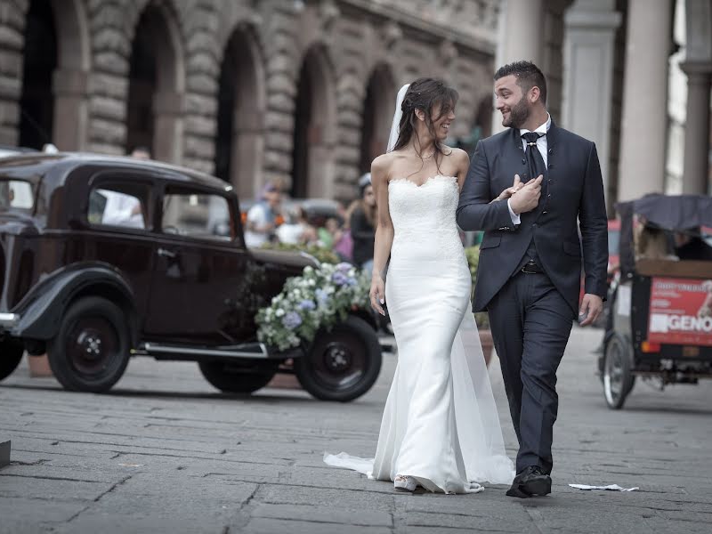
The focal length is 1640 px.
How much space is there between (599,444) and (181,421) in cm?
254

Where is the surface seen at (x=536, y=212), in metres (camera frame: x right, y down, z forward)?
(0.77, -0.23, 7.00)

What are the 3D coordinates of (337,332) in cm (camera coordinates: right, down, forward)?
(-14, 50, 1242)

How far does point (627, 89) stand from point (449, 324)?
14.6 m

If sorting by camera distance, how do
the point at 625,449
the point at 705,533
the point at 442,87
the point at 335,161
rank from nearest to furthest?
1. the point at 705,533
2. the point at 442,87
3. the point at 625,449
4. the point at 335,161

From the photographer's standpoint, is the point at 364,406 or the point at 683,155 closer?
the point at 364,406

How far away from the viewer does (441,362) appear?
283 inches

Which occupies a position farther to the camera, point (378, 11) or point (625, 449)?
point (378, 11)

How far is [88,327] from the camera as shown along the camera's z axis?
11161mm

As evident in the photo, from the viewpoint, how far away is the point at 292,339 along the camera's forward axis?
39.4ft

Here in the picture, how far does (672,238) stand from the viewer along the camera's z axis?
564 inches

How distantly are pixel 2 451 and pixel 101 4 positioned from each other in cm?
2326

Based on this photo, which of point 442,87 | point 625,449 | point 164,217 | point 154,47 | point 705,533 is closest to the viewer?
point 705,533

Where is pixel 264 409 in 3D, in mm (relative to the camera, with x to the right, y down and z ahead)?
(-625, 979, 11239)

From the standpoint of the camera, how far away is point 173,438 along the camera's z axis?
8.61 m

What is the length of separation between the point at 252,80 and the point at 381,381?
68.9ft

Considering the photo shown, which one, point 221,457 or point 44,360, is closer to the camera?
point 221,457

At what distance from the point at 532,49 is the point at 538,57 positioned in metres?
0.38

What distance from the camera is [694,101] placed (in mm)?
33393

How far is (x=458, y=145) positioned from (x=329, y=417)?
13744mm

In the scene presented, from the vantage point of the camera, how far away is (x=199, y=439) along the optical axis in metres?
8.67

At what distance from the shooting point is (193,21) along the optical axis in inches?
1287

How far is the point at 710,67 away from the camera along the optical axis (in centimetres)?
3327
